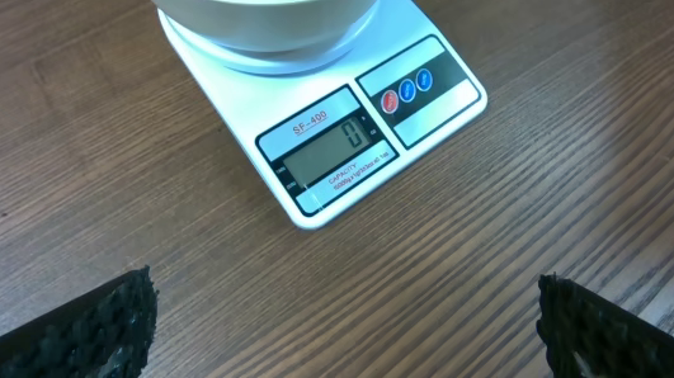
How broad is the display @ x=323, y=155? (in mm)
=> 20 mm
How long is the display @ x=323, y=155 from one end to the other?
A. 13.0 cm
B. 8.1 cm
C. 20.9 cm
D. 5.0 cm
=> D
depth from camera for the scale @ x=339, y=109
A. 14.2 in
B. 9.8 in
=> B
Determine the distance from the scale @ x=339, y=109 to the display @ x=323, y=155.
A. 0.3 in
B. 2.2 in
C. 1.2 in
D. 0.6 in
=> C
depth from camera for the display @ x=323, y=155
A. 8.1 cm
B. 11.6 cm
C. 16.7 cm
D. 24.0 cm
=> D
